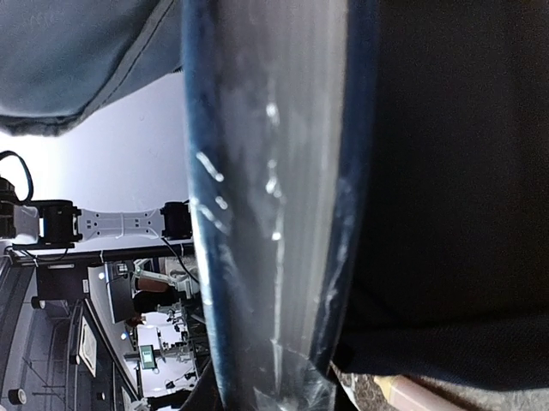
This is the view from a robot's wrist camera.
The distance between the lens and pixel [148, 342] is 319.9 cm.
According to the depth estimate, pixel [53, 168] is 67.6 cm from the camera.
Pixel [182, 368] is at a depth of 308.4 cm.
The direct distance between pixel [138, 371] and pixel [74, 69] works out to 385.8 cm.
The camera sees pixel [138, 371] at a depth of 298.9 cm.
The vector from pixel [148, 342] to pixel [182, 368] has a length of 53.6 cm.
